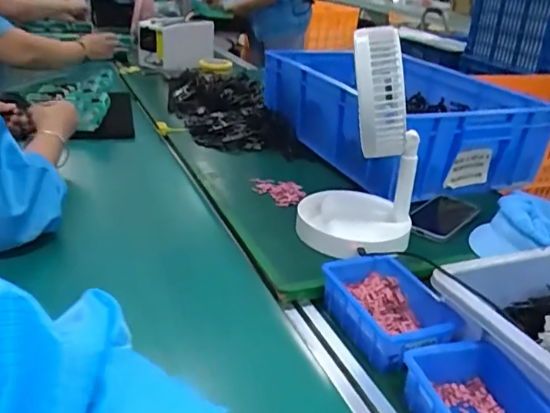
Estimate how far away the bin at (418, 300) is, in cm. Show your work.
Endpoints: (322, 266), (402, 362)
Actual span ≈ 14.1 cm
Span in the image = √((402 - 322)² + (362 - 266)²) = 125 px
Focal length ≈ 540 px
Distance = focal length · actual span / span in the image = 540 · 14.1 / 125 = 60.9 cm
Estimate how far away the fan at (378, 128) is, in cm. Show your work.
Endpoints: (374, 26), (351, 256)
Actual span ≈ 30.0 cm
Span in the image = √((374 - 351)² + (256 - 26)²) = 231 px
Distance = focal length · actual span / span in the image = 540 · 30.0 / 231 = 70.1 cm
